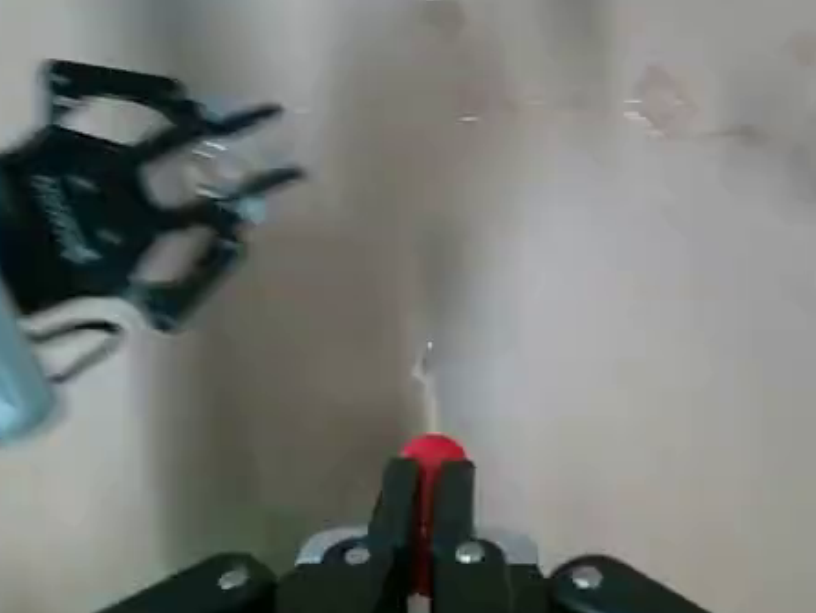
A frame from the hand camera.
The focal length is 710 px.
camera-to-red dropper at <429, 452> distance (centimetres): 15.4
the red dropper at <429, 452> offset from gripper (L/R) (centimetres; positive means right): -0.1
